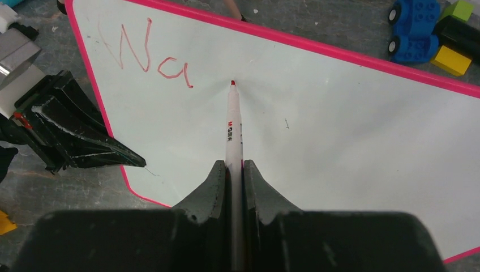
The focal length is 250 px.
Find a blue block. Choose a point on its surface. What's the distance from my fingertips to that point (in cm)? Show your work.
Where the fingertips would meet: pixel (236, 165), depth ≈ 14.9 cm
Blue block: pixel (417, 49), depth ≈ 36.4 cm
Forward = object depth − fingertip depth = 36.4 − 14.9 = 21.5 cm
Right of the fingertips ≈ 26.9 cm
Down from the fingertips ≈ -14.8 cm
Total distance = √(forward² + right² + down²) = √(21.5² + 26.9² + (-14.8)²) = 37.5 cm
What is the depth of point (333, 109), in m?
0.190
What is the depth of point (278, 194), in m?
0.091
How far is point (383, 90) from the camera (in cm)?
17.1
